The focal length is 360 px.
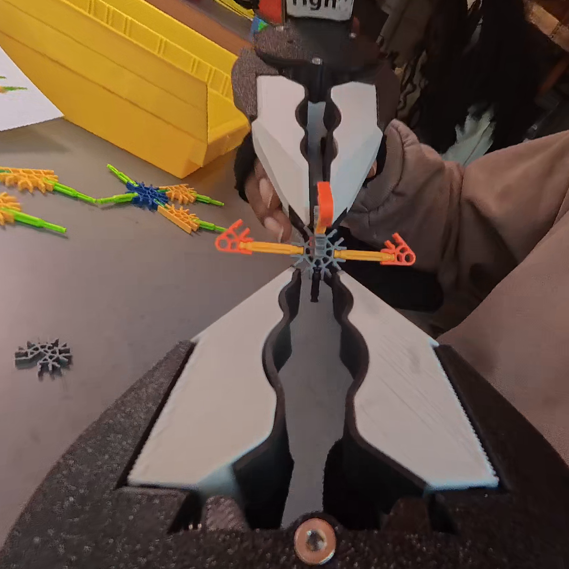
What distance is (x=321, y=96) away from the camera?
21.9 centimetres

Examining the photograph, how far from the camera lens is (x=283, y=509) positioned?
179mm

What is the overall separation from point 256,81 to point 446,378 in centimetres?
18.2

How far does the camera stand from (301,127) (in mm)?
181

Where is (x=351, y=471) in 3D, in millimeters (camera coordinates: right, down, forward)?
(15, 40, 73)

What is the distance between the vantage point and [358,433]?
69 millimetres

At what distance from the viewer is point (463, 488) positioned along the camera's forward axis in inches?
2.26

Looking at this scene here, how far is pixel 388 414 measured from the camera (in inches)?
2.86

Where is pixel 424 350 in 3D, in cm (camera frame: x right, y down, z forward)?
(3.7, 1.8, 9.0)

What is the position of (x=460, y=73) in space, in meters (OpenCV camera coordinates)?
(0.540, -0.627, 1.083)

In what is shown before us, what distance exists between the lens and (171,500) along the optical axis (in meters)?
0.060

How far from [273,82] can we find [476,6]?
1196 millimetres

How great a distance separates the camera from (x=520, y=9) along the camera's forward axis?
1.013 metres

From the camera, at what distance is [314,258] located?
0.463 feet
